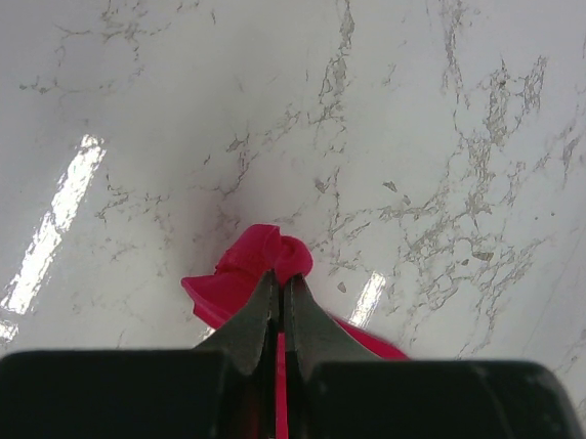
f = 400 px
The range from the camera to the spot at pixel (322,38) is 28.9 centimetres.
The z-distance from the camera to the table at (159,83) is 25.5 centimetres.
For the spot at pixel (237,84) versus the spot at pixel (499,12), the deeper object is the spot at pixel (499,12).
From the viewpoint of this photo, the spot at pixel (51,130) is 23.8 centimetres away.
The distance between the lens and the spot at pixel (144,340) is 27.8 centimetres.
